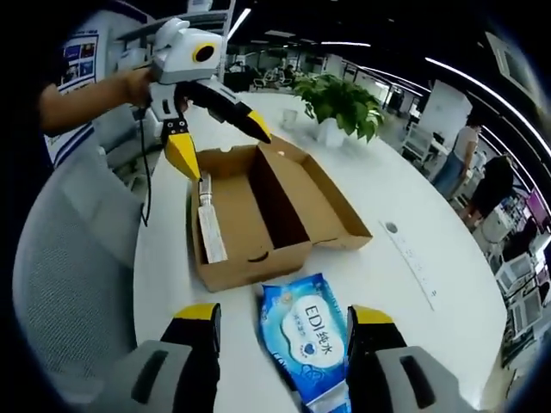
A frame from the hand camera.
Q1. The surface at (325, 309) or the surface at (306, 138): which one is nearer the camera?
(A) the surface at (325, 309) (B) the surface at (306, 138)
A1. (A)

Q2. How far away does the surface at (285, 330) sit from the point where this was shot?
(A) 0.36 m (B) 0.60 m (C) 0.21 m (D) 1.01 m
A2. (C)

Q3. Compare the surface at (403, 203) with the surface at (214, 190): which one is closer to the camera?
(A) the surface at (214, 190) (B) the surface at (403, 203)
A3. (A)

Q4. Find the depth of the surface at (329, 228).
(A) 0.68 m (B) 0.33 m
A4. (B)

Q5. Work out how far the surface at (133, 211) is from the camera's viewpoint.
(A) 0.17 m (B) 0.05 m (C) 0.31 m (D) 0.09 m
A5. (C)

